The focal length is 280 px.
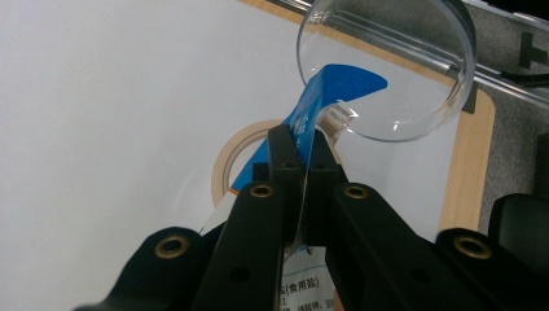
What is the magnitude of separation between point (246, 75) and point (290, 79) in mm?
46

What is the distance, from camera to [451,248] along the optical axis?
0.202ft

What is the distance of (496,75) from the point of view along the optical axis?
3.619ft

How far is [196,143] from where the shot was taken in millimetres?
261

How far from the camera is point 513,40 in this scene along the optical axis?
119.1 cm

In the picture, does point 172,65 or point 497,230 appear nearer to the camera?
point 172,65

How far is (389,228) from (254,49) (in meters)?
0.27

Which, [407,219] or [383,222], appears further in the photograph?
[407,219]

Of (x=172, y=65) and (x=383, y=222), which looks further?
(x=172, y=65)

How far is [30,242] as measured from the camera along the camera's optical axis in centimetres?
22.2

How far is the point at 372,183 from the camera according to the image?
269 millimetres

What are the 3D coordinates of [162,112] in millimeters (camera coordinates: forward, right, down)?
(266, -106, -41)

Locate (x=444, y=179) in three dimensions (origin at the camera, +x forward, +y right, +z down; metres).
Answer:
(0.284, 0.173, 0.024)

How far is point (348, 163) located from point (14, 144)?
29.9 cm

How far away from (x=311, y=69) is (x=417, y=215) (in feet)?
0.65

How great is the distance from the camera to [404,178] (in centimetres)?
27.6

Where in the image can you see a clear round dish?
(400, 78)

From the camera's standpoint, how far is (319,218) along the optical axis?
8.8 cm
